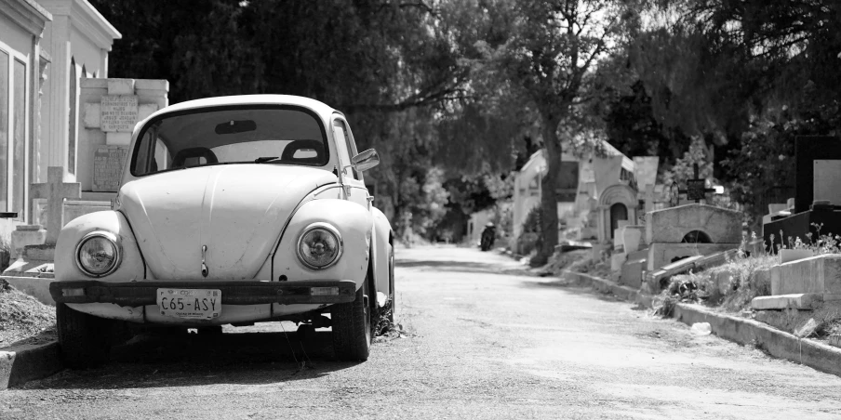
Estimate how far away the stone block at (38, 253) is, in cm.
1022.7
